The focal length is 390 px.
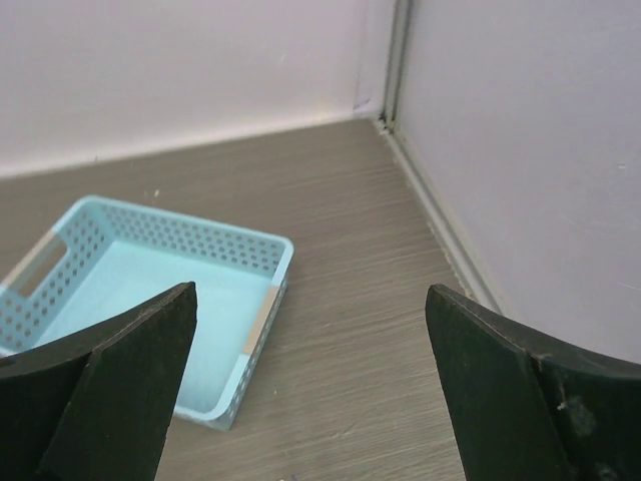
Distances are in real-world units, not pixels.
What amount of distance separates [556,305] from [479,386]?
383 mm

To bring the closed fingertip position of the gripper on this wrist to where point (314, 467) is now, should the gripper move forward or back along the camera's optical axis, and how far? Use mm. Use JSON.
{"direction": "forward", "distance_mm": 233}

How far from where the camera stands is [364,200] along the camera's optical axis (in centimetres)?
60.2

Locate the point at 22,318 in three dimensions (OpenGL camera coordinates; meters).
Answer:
(-0.331, -0.082, -0.439)

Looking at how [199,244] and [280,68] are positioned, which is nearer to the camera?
[199,244]

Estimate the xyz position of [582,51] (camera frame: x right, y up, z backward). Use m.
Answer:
(0.225, 0.163, -0.327)

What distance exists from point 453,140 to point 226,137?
0.391 meters

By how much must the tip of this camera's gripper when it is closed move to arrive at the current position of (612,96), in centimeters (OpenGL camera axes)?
(23.9, 13.6, -16.0)

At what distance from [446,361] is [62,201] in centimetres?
67.4

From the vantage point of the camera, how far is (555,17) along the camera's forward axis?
1.134ft

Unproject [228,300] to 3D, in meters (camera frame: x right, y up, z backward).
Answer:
(-0.109, -0.069, -0.498)

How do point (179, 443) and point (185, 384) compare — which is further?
point (185, 384)

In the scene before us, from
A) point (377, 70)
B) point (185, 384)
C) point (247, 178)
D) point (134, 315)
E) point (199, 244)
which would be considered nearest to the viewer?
point (134, 315)

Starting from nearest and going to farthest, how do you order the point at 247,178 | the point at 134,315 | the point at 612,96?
the point at 134,315, the point at 612,96, the point at 247,178

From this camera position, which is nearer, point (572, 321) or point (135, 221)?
point (572, 321)

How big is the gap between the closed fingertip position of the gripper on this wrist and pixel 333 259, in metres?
0.388

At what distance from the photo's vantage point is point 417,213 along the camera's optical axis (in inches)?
22.95

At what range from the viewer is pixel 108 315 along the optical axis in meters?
0.489

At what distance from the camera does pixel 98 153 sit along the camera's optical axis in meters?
0.691

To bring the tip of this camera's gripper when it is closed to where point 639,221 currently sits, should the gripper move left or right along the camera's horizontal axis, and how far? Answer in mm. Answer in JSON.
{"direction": "right", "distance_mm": 260}

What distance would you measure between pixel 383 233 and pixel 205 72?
0.390 m

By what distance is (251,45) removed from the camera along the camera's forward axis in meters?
0.622

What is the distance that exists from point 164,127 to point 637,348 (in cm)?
71.4

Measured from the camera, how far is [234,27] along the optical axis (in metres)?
0.596

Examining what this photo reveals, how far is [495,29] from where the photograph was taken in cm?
42.3

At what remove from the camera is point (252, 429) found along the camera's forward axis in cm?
40.5

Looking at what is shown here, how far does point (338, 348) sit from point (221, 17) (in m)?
0.503
